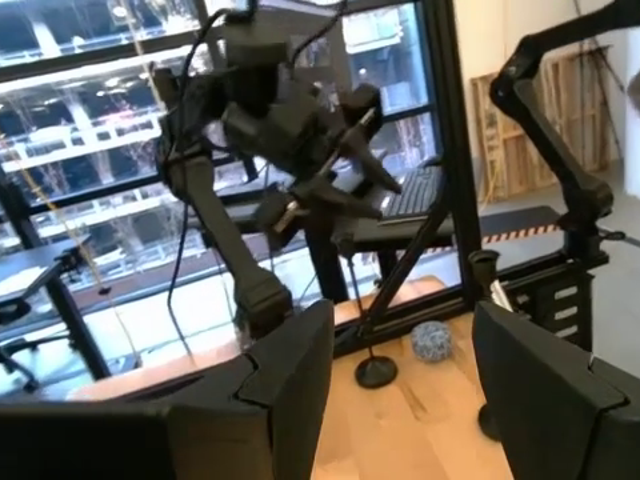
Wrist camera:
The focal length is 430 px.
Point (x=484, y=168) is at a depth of 348.2 cm.
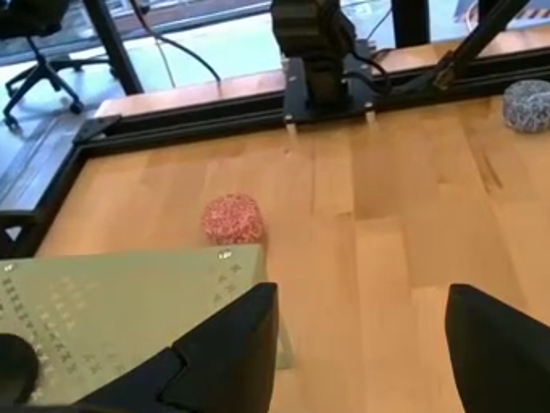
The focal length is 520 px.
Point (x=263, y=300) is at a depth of 9.5 cm.
